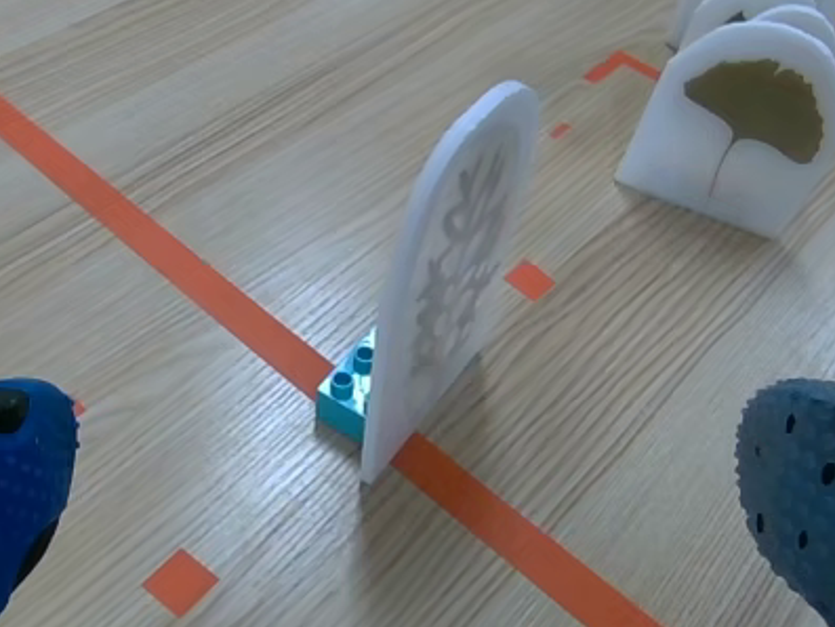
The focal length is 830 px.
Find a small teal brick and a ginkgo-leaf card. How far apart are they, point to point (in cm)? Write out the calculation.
Small teal brick: pixel (348, 394), depth ≈ 33.5 cm
Ginkgo-leaf card: pixel (747, 102), depth ≈ 39.0 cm
Offset across the image ≈ 23.5 cm
Depth offset = 39.0 - 33.5 = 5.5 cm
Straight-line distance = √(offset across the image² + depth offset²) = √(23.5² + 5.5²) = 24.1 cm
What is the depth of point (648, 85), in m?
0.503
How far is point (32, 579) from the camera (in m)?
0.302
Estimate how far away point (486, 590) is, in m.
0.310
